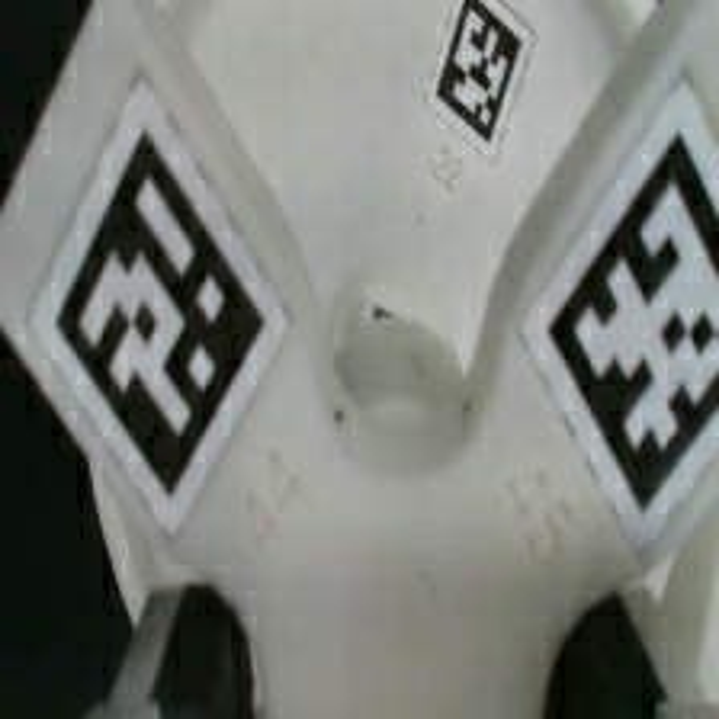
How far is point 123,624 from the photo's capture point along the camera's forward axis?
0.642 ft

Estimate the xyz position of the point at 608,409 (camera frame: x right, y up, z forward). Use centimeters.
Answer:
(2.8, -0.4, 5.8)

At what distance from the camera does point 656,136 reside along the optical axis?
5.4cm

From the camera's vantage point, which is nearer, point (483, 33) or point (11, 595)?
point (483, 33)

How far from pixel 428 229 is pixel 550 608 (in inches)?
4.62

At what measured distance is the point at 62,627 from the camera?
197 millimetres

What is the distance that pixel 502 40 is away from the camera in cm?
16.3

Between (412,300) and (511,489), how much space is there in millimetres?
106

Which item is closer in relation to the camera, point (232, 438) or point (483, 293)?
point (232, 438)

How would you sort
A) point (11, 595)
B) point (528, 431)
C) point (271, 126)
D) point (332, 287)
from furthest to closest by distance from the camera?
1. point (11, 595)
2. point (271, 126)
3. point (332, 287)
4. point (528, 431)

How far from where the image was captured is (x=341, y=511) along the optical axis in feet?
0.204

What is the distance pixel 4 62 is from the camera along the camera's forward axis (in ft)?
0.553

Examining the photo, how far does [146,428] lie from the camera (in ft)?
0.199

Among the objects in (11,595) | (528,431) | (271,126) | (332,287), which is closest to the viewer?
(528,431)

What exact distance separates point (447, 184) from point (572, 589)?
118mm

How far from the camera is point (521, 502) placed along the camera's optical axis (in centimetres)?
6.1

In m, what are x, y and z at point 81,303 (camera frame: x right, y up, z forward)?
(-0.032, 0.003, 0.058)

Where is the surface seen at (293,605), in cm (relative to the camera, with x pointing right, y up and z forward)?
(-0.9, -1.8, 6.5)

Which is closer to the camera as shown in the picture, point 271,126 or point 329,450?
point 329,450

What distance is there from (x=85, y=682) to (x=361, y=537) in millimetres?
185

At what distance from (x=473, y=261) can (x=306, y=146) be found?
6.1 centimetres

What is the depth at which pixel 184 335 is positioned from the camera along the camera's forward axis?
59mm

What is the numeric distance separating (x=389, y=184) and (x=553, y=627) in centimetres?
12.0
